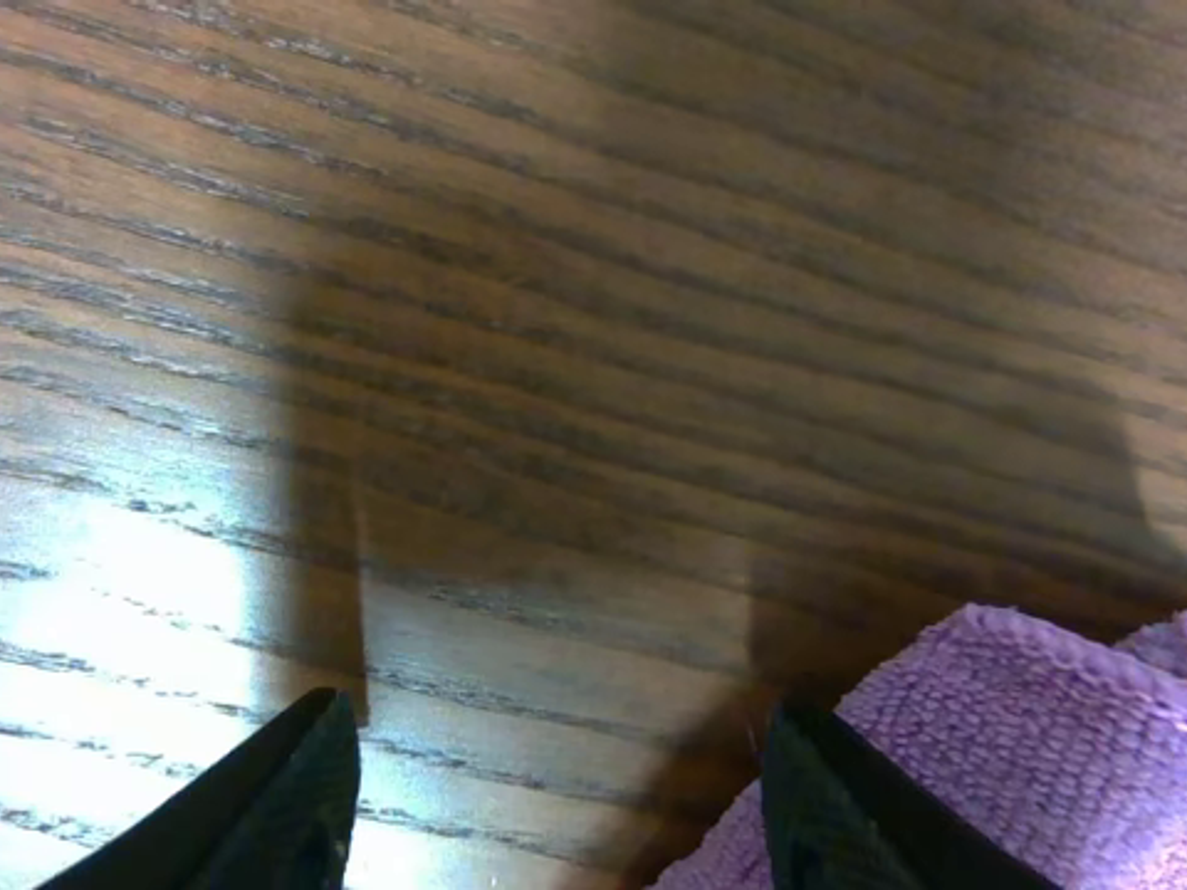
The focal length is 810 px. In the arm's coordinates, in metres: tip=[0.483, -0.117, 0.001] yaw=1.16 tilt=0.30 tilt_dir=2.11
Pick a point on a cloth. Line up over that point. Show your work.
Cloth: pixel (1131, 757)
Spot straight below the gripper: (533, 692)
Gap right in the image: about 0.065 m
Gap up in the image: about 0.000 m
Image right, in the arm's axes = (cos(yaw), sin(yaw)) = (cos(1.16), sin(1.16)) = (0.399, 0.917)
Image up, in the arm's axes = (-sin(yaw), cos(yaw)) = (-0.917, 0.399)
Move = gap right * image right + gap up * image up = 0.065 * (0.399, 0.917) + 0.000 * (-0.917, 0.399) = (0.026, 0.060) m
Target = tip + move = (0.483, -0.117) + (0.026, 0.060) = (0.509, -0.057) m
Length of the move = sqrt(0.026^2 + 0.060^2) = 0.065 m
Lined up before the move (within 0.02 m)? 0.065 >= 0.02, so no
